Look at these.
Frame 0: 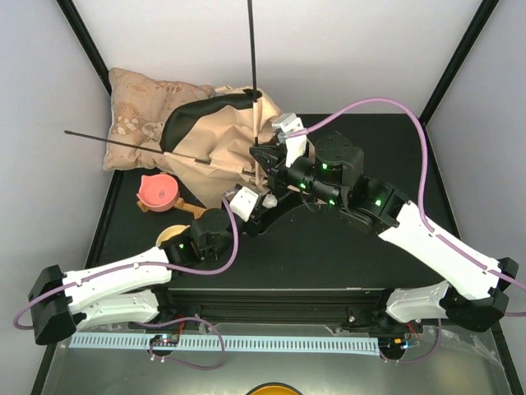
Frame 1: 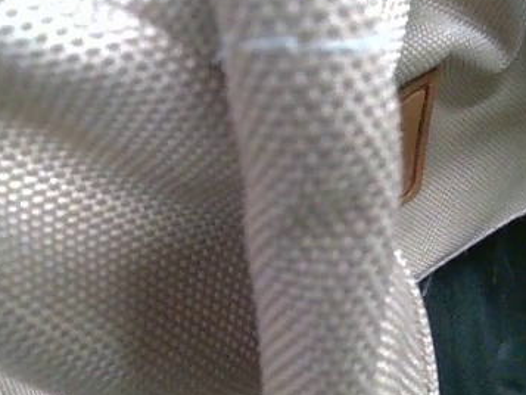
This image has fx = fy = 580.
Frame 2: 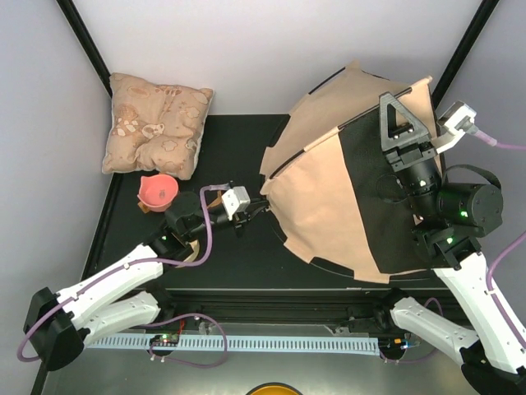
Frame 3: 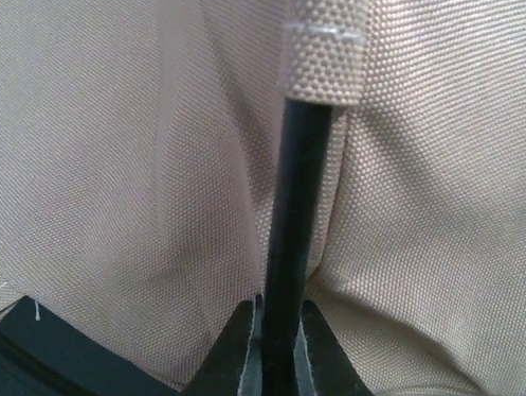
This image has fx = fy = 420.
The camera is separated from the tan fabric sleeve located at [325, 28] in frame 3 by 64 mm.
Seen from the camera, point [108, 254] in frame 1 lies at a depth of 69 mm.
